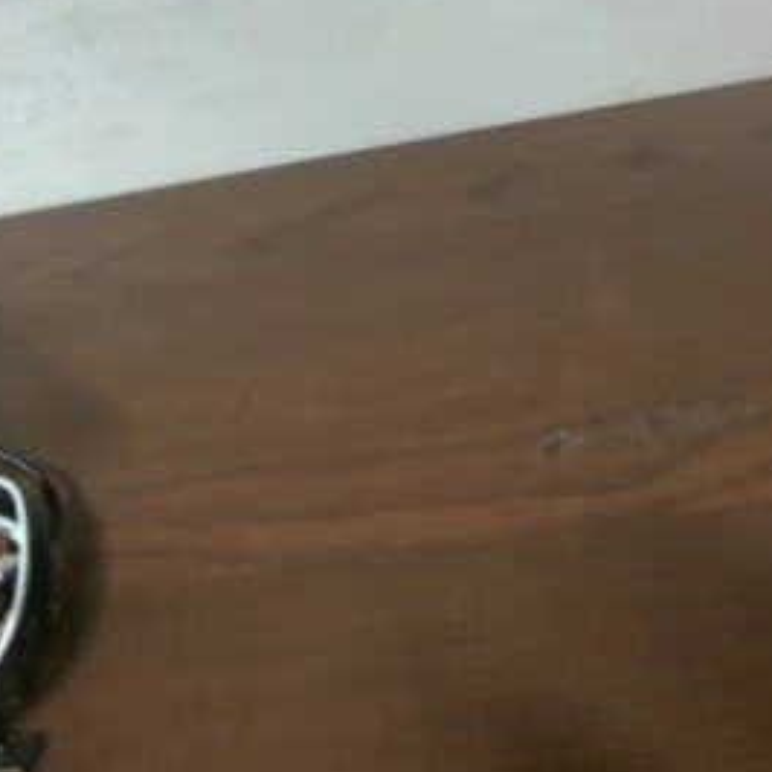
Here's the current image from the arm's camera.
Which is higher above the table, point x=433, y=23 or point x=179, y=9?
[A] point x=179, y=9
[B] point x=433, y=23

[A] point x=179, y=9

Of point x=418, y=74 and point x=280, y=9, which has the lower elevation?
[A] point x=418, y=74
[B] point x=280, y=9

[A] point x=418, y=74

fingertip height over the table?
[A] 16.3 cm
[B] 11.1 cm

[A] 16.3 cm

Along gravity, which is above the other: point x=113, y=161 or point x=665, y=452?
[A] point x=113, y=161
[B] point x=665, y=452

[A] point x=113, y=161

